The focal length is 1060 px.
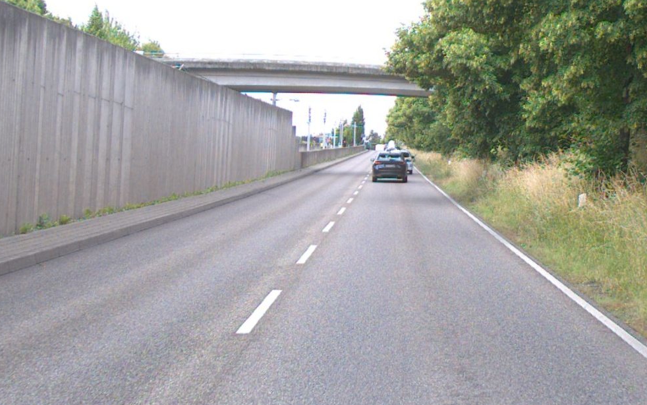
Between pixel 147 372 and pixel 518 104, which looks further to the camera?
pixel 518 104

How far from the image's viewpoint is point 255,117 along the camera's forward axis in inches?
1772

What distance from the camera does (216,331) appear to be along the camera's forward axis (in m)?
9.48

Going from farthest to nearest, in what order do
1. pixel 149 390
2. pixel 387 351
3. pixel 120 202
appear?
pixel 120 202
pixel 387 351
pixel 149 390

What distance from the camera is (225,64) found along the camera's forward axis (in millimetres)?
64849

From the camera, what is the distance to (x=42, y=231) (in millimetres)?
17749

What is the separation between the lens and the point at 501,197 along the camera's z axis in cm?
2929

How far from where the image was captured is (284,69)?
64.8 meters

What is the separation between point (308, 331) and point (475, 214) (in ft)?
60.7

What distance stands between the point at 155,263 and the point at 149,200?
1082cm

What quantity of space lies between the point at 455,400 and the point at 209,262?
887 centimetres

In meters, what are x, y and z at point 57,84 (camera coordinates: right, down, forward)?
(-4.48, -1.92, 18.47)

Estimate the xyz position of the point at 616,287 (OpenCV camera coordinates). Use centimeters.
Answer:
(359, 100, 1285)

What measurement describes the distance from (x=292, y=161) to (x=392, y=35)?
2793 cm

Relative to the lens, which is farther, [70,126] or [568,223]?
[70,126]

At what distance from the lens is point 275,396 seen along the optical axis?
695 cm

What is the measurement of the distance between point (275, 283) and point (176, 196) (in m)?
16.1

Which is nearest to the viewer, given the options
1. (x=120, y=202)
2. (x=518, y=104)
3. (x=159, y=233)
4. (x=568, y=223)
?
(x=568, y=223)

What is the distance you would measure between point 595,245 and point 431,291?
4.72 metres

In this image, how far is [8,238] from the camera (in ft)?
53.4

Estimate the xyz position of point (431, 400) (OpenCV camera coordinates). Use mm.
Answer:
(702, 1226, 6957)

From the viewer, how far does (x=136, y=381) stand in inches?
295
